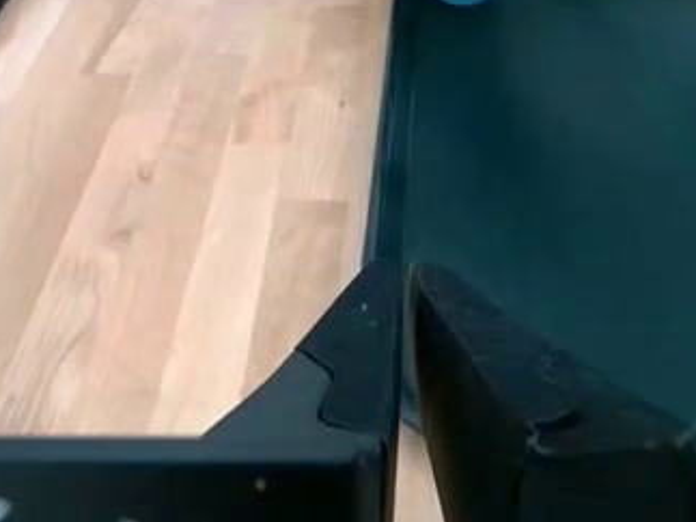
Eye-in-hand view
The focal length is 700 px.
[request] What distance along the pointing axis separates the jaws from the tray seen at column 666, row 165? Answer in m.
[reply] ~0.343 m
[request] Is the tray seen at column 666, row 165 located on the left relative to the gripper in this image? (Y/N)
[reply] N
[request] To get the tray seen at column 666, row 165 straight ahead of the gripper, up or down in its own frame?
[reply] down
